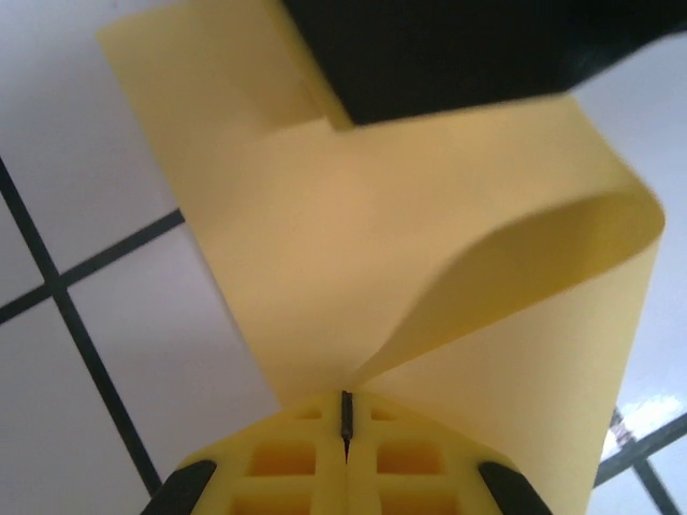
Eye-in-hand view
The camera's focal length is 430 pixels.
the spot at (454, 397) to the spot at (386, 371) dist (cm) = 1.7
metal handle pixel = no metal handle in view
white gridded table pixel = (161, 354)
